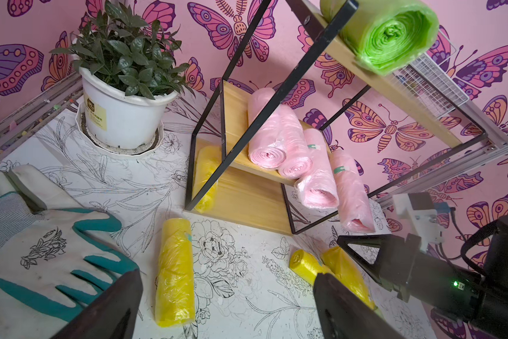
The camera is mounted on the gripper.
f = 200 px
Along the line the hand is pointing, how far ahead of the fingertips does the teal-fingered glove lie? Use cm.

11.3

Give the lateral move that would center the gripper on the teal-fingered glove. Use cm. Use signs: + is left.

23.8

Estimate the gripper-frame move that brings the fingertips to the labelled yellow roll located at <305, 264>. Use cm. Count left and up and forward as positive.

[-16.3, -27.7, 23.6]

